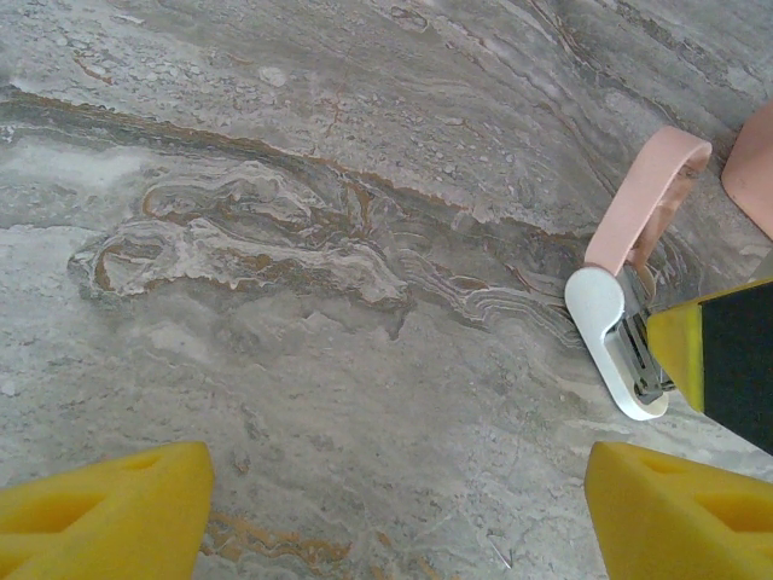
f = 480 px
Tell me how much farther the gripper must advance to line up with the stapler at (x=610, y=293). A rough figure will do. Say it as you would aloud.
Answer:
ten centimetres
Where is the stapler at (x=610, y=293) left-right relative to the gripper fingers, and how far? A rough figure will do. Say it as you would aloud.
Answer:
right: eight centimetres
